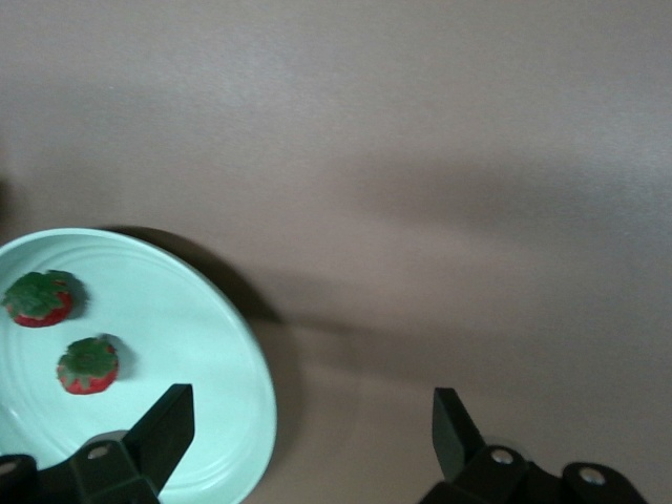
1. Keeping the small red strawberry at x=87, y=370 still, would the gripper need to go left to be in line with it? Answer yes or no.
yes
2. Determine whether the pale mint-green plate at x=181, y=333 must be displaced right or left in the image frame to align with the gripper.
right
